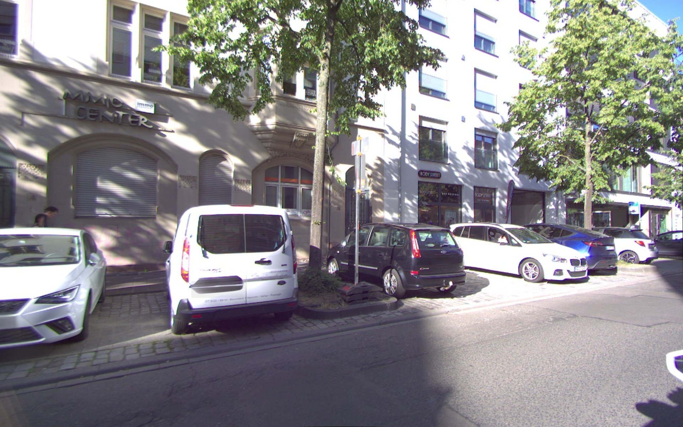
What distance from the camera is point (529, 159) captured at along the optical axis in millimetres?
16045

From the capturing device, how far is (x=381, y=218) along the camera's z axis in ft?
48.6

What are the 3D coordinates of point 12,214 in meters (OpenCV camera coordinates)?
(-8.39, -0.04, 8.86)

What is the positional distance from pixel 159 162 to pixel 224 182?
6.63 ft

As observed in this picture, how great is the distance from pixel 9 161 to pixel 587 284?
15.3 meters

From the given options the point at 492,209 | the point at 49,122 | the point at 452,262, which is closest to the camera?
the point at 452,262

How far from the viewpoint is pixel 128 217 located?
410 inches

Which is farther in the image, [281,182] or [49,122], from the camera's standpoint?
[281,182]

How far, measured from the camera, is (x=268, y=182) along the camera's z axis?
502 inches

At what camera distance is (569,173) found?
1518 centimetres

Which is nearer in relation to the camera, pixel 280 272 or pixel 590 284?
pixel 280 272

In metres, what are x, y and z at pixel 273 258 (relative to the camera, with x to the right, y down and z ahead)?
(-1.03, 0.59, 5.06)

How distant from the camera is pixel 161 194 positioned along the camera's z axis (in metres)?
10.8

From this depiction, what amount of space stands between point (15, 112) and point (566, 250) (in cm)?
1485

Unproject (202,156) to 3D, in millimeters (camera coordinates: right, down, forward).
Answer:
(-4612, -1868, 11419)

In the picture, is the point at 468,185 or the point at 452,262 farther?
the point at 468,185

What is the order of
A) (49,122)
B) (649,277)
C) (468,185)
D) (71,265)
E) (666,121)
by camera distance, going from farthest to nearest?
(468,185) > (666,121) > (649,277) > (49,122) > (71,265)

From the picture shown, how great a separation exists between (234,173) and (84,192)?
418cm

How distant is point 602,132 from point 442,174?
21.2 ft

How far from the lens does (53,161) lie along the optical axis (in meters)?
9.45

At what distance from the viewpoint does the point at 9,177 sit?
8964mm

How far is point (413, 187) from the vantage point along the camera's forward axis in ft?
51.9

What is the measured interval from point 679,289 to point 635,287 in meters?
0.80
